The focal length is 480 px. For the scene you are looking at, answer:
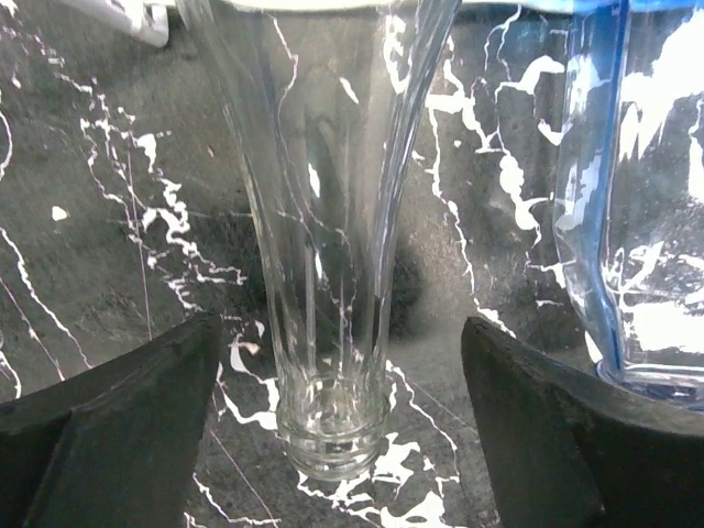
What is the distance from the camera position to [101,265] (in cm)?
15.8

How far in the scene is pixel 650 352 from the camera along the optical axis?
0.391ft

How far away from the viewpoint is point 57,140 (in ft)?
0.477

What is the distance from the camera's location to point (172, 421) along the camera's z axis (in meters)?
0.108

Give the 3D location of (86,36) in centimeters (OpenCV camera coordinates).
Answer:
(-7.8, -6.7, 13.8)

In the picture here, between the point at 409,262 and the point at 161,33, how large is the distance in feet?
0.350

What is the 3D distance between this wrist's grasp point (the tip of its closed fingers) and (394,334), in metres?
0.036

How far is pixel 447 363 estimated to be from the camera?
18.5 cm

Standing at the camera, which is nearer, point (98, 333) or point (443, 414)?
point (98, 333)

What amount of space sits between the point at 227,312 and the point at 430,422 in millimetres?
92

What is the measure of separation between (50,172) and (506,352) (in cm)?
14.5

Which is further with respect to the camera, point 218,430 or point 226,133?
point 218,430

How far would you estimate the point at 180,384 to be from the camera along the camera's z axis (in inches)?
4.51

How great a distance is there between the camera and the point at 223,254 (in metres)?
0.162

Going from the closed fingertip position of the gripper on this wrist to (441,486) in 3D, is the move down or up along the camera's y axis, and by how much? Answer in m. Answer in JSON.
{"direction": "down", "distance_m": 0.076}

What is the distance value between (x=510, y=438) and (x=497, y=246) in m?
0.082

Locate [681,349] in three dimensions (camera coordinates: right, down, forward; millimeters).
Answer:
(83, 21, 119)

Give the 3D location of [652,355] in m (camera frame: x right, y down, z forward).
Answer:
(0.076, 0.023, 0.119)

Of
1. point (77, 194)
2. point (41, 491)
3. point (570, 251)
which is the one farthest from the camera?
point (570, 251)

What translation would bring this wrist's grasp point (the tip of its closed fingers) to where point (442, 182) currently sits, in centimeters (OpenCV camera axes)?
(3.5, -4.7, 1.5)

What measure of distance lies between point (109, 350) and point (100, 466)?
10.1 cm

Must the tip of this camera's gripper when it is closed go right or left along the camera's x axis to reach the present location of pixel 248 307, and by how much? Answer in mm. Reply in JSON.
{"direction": "left", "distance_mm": 33}

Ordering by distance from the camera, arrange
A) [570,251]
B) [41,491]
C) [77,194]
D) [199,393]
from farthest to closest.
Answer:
[570,251] > [77,194] > [199,393] > [41,491]

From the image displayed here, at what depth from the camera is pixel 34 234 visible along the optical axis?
15.2 cm

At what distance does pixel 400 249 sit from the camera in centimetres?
16.9

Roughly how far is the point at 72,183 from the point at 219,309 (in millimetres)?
62

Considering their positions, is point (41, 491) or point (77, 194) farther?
point (77, 194)
